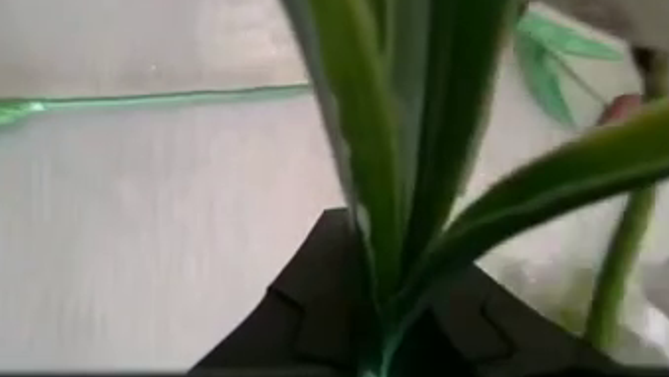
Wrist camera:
Could you estimate how far the point at (514, 255) is from the camera in centimetres? Answer in a sentence. -> The distance from the camera to the point at (514, 255) is 40.2 cm.
Could you estimate how far the point at (535, 330) is from the camera in centimetres? Answer in a sentence. -> The distance from the camera to the point at (535, 330) is 6.7 cm.
Could you estimate how far the point at (12, 174) is from the camera in centimetres? Answer in a sentence. -> The distance from the camera to the point at (12, 174) is 37.7 cm.
Could you estimate how far the point at (214, 297) is from the camera in centimetres? Answer in a sentence. -> The distance from the camera to the point at (214, 297) is 36.6 cm.
